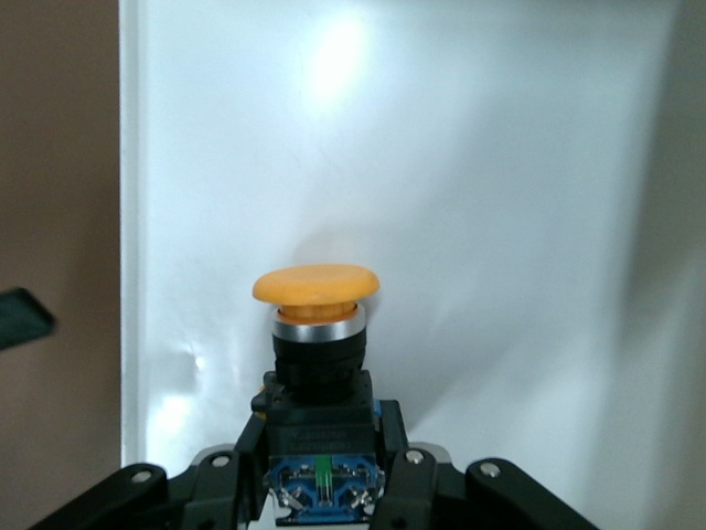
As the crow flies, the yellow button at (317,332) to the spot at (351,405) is 2 centimetres.
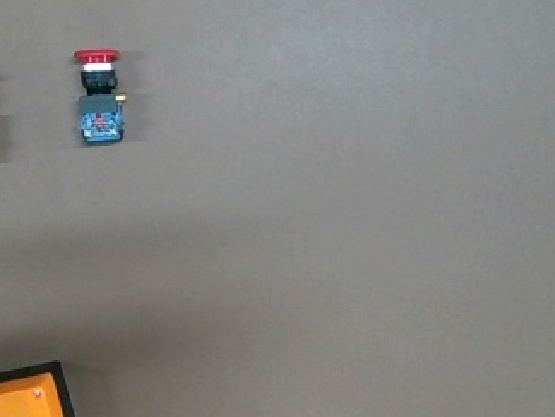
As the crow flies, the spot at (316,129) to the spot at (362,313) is 17 centimetres.
